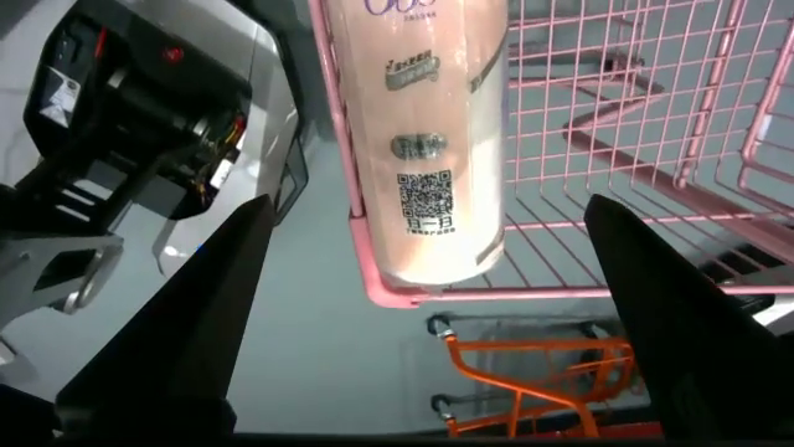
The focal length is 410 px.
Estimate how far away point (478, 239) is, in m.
0.229
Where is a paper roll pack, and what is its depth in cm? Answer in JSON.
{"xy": [417, 47], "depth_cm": 17.0}
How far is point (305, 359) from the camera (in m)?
1.389
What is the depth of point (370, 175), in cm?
21.7
